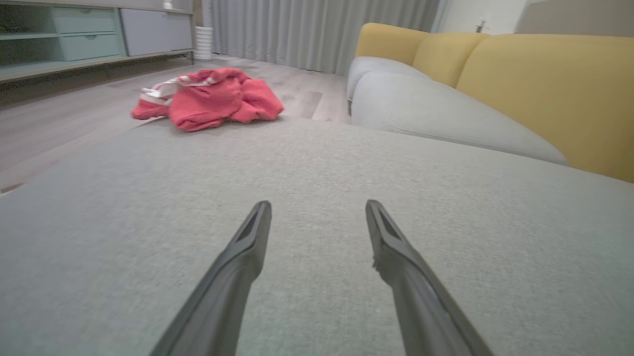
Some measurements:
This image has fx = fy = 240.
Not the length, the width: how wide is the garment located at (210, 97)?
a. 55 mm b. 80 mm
b
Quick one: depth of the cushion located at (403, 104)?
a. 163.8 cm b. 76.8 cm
b
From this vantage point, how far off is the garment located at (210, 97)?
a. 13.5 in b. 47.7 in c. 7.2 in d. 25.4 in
a
